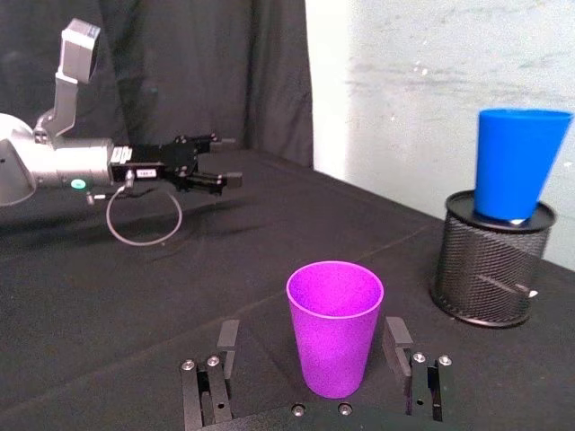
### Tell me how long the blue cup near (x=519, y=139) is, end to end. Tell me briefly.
It measures roughly 3.5 inches.

